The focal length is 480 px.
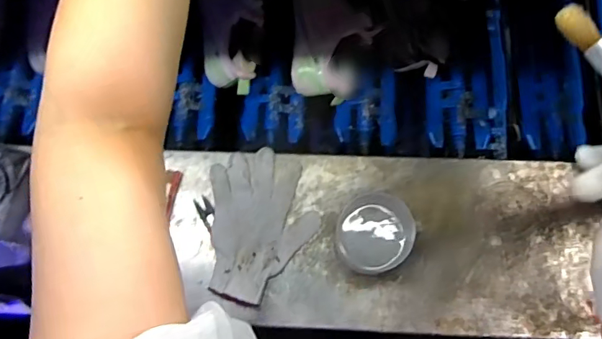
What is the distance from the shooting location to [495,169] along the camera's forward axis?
669mm

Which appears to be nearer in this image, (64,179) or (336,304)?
(64,179)

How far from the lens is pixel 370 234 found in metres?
0.62

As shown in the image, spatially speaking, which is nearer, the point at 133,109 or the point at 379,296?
the point at 133,109

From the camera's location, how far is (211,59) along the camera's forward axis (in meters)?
0.75

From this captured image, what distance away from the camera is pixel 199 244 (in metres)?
0.67

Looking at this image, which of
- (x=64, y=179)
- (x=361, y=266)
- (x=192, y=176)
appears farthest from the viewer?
(x=192, y=176)

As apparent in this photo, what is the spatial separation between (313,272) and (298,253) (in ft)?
0.11

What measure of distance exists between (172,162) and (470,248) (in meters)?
0.43

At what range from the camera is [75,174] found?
0.24 meters

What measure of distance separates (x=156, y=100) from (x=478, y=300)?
1.688 ft

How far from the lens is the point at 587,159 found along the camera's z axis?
306 millimetres

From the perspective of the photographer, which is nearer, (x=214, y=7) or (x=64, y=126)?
(x=64, y=126)

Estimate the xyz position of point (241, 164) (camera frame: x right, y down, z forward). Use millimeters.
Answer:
(-84, -7, 682)

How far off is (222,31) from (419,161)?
0.35 meters

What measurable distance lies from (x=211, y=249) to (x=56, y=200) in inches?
16.95

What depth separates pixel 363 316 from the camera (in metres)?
0.63

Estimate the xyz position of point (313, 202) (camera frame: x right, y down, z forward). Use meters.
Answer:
(0.018, 0.046, 0.673)

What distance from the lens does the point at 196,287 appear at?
0.65m

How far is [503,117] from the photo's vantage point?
37.13 inches

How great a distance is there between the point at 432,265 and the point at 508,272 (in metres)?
0.10

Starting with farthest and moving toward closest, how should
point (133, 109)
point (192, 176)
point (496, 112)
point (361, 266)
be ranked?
point (496, 112) > point (192, 176) > point (361, 266) > point (133, 109)

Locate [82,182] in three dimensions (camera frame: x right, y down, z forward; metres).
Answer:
(-0.109, 0.006, 0.241)
